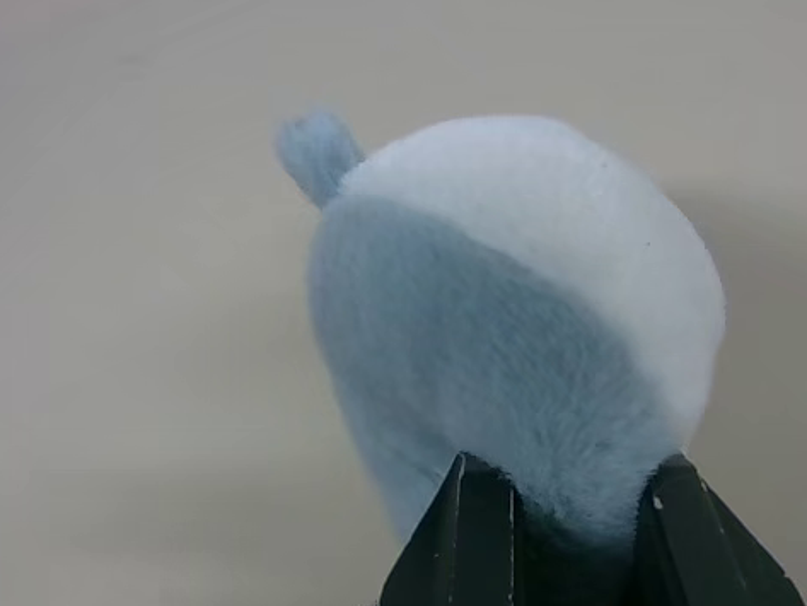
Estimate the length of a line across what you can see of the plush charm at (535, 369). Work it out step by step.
Physical size ≈ 5.2 cm
Edge pixels: (342, 409), (722, 332)
Apparent size = sqrt((722 - 342)^2 + (409 - 332)^2) = 388 px
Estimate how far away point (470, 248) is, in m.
0.075
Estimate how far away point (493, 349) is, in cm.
7.6
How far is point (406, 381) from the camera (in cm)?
8.5
